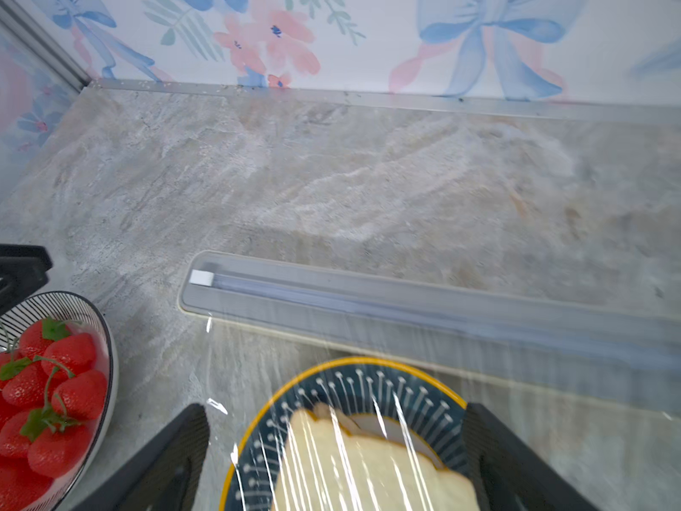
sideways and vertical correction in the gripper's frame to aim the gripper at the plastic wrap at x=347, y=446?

It's 0.004 m right and 0.108 m down.

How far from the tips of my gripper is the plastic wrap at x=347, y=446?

It's 0.123 m.

